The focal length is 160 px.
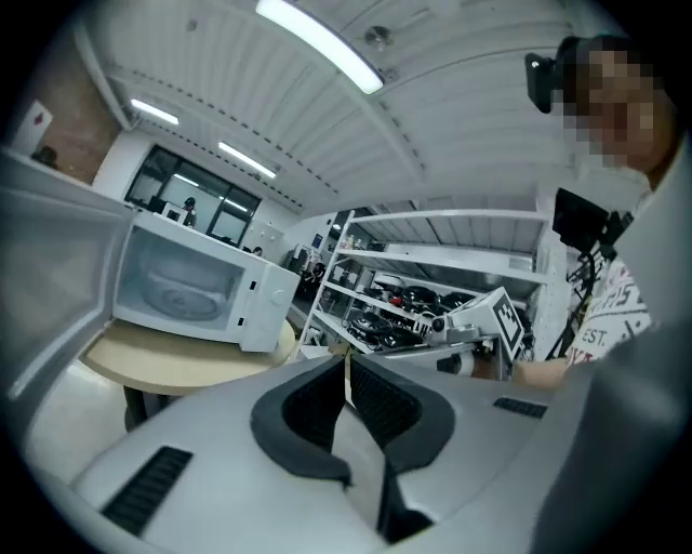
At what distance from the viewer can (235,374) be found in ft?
0.92

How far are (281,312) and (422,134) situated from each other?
7.270 ft

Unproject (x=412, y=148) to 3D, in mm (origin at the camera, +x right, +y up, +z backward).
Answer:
(818, 1586, -1647)

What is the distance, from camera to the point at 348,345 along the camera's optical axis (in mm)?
1635

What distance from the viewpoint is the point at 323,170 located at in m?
2.68

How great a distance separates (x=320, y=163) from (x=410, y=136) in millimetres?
1626

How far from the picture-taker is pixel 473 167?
147.2 cm

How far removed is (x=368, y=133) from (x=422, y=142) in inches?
26.50

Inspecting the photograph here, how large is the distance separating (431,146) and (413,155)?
26.6 cm

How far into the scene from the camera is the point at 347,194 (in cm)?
318.7

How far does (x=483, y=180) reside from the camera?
60.96 inches

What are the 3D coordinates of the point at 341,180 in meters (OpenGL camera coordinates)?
(-0.100, 1.808, -2.809)

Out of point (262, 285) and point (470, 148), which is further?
point (470, 148)

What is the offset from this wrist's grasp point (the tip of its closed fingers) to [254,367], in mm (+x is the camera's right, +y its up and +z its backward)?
(-234, -170, -232)

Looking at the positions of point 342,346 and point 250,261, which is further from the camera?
point 342,346

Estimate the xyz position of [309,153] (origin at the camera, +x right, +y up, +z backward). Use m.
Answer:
(-0.611, 2.060, -2.319)

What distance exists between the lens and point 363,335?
4.656ft

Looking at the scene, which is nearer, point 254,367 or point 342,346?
point 254,367

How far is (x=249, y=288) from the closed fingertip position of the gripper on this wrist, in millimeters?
376

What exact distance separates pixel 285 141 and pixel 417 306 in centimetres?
304.5

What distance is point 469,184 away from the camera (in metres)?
1.73

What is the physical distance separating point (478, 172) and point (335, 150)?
2.01m

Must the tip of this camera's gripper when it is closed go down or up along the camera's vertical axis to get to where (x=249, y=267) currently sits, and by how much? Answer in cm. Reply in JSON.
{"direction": "up", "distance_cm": 7.5}

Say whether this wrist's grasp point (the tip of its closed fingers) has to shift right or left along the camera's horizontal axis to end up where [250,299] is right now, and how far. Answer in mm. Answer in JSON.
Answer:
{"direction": "left", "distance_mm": 256}

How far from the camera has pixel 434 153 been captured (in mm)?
1572
